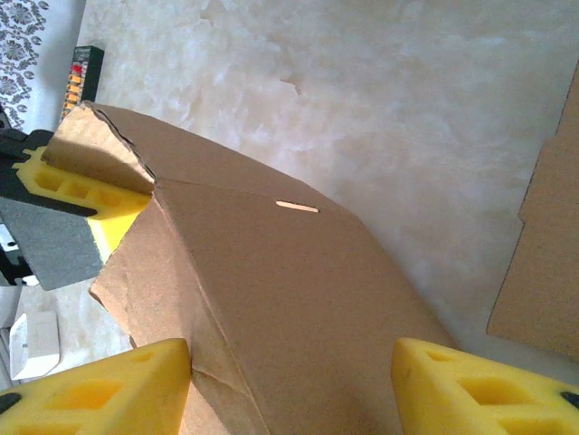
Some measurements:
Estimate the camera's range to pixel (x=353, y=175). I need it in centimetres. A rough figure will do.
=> 26cm
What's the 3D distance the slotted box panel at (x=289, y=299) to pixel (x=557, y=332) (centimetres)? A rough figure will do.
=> 16cm
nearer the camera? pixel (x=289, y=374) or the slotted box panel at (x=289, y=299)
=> pixel (x=289, y=374)
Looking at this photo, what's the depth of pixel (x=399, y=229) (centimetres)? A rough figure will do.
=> 23cm
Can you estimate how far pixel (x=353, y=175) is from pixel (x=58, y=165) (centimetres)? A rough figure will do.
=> 18cm
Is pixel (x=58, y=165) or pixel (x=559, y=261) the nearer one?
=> pixel (x=58, y=165)
